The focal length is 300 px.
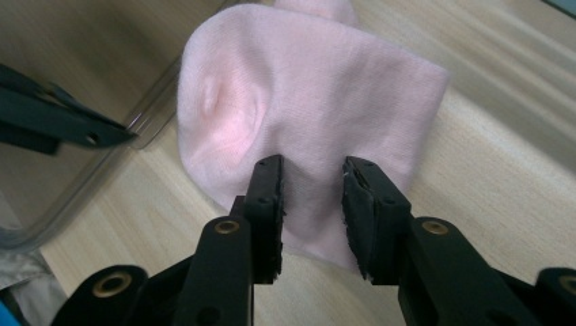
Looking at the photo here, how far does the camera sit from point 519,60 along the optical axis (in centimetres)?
11.3

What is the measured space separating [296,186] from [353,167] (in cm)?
1.9

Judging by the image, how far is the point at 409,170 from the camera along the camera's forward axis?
0.092 metres

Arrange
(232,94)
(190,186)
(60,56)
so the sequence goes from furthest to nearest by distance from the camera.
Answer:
(60,56)
(190,186)
(232,94)

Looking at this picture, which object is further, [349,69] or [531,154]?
[531,154]

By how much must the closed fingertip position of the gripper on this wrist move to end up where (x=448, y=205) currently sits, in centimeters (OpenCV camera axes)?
(5.3, 1.0, 0.0)

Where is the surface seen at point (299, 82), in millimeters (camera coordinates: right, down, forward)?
(3, -22, 81)

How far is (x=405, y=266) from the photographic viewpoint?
0.221 feet

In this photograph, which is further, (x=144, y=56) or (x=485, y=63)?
(x=144, y=56)

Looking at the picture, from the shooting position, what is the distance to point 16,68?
183mm

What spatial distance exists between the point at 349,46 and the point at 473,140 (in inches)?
2.75

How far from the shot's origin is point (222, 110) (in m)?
0.096

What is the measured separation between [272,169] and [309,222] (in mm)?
25

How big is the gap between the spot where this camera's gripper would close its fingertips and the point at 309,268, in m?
0.039

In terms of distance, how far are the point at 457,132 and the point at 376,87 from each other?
0.177ft

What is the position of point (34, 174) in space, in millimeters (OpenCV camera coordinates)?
(-144, 7, 167)

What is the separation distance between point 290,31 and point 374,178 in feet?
0.149

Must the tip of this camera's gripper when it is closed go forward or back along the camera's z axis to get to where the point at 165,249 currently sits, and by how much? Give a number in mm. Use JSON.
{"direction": "forward", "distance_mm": 28}

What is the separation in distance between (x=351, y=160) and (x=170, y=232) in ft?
0.325

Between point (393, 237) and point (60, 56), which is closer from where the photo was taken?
point (393, 237)

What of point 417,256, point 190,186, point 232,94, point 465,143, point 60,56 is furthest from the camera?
point 60,56

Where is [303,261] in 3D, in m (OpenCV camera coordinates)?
(0.007, 0.041, 0.124)

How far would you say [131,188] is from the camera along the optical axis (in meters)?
0.150

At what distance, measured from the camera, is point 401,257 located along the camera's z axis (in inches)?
2.71

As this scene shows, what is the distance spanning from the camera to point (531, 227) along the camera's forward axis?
0.105 m

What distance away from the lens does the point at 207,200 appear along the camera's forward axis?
0.138 meters

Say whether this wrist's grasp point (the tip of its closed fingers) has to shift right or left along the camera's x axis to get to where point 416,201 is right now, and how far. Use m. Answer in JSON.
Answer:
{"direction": "right", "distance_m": 0.042}
